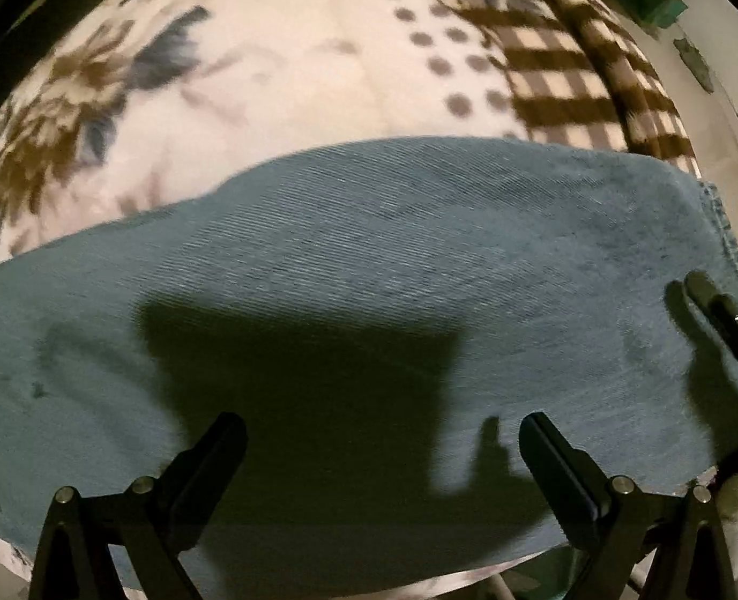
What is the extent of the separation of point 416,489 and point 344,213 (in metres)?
0.134

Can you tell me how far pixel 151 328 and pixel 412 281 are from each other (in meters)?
0.122

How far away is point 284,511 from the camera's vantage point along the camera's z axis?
139 mm

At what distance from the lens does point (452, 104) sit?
12.8cm

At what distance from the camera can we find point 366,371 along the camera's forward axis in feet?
0.446

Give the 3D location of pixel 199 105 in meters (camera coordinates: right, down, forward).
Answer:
(-0.079, -0.091, 0.118)

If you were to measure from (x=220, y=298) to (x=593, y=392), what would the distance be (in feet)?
0.619

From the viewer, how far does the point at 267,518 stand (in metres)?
0.140

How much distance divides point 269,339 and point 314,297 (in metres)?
0.026

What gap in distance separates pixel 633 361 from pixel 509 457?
3.55 inches

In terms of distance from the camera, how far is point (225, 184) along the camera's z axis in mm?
124

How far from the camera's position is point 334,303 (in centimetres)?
13.1

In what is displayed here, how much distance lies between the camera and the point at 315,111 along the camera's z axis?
123 mm

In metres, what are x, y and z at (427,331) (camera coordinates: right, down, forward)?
(0.024, 0.013, 0.134)

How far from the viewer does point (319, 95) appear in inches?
4.80

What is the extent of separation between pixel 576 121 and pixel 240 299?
0.197 m

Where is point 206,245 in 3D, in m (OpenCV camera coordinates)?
(-0.071, -0.024, 0.128)

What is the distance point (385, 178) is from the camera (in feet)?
0.418
